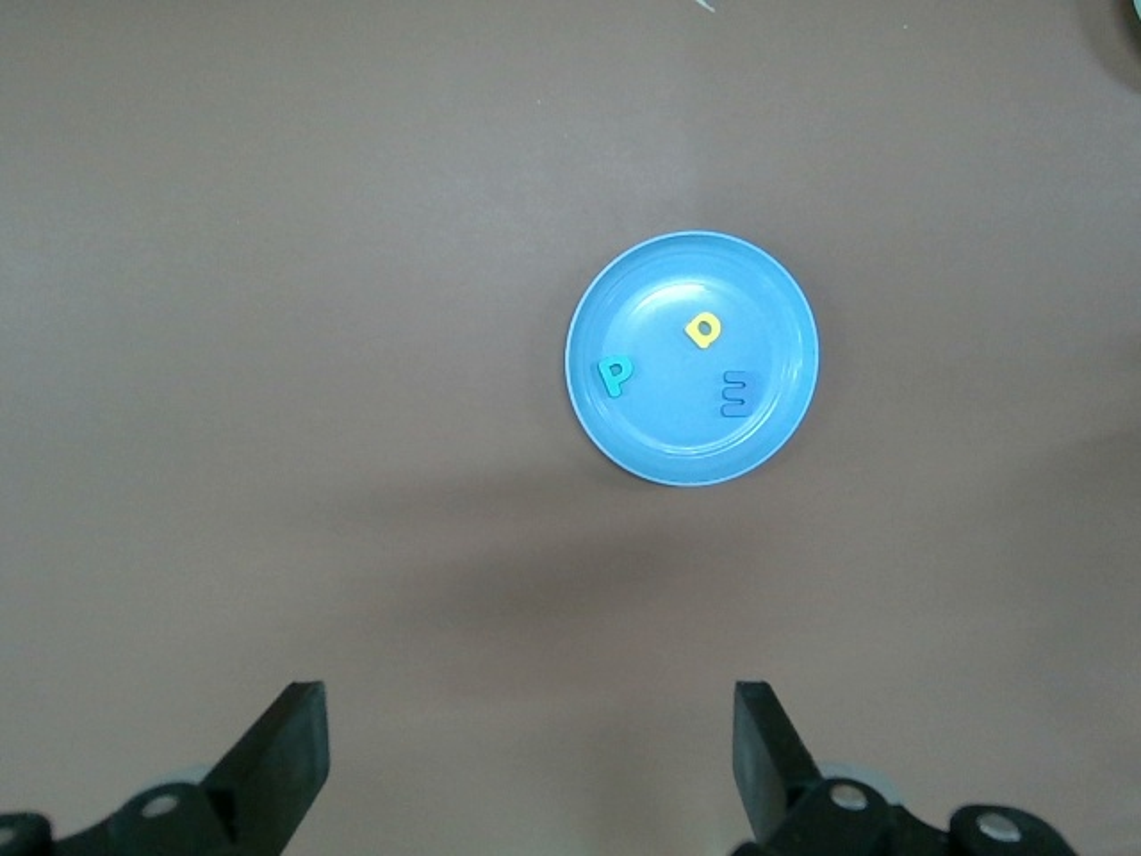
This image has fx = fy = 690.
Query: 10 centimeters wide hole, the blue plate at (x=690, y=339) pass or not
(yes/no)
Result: No
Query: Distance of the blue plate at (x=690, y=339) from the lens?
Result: Estimated at 55.2 centimeters.
